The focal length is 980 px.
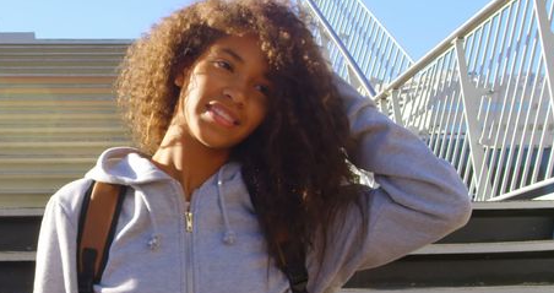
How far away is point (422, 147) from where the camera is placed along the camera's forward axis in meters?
1.63

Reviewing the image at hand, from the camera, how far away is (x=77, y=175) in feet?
18.2

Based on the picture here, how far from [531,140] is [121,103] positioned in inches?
114

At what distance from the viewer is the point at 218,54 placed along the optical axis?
1615 mm

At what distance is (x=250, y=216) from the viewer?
153 centimetres

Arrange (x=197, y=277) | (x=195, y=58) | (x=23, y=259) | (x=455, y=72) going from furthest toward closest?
(x=455, y=72) > (x=23, y=259) > (x=195, y=58) > (x=197, y=277)

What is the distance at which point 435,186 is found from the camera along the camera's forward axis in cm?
159

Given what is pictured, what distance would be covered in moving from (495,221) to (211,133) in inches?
101

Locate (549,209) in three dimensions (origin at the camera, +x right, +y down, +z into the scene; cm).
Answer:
(106, 25, 398)

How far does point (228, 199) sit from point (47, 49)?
9.41 meters

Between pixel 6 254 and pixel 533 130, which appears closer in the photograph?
pixel 6 254

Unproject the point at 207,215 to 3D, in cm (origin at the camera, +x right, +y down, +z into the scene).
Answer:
(-11, 11, 150)

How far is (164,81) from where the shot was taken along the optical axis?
1720 mm

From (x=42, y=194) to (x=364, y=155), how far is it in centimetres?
391

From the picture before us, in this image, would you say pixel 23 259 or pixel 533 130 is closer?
pixel 23 259

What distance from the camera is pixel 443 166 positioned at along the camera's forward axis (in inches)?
63.8

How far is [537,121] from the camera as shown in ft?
14.7

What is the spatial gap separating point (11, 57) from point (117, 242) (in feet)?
30.3

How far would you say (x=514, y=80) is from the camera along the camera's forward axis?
15.7 ft

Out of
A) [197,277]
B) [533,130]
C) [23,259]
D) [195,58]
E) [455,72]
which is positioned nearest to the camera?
[197,277]

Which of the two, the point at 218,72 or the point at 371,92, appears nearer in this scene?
the point at 218,72

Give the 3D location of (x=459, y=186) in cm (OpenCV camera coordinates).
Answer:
(29, 6, 161)

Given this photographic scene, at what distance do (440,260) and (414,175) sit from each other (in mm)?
2116
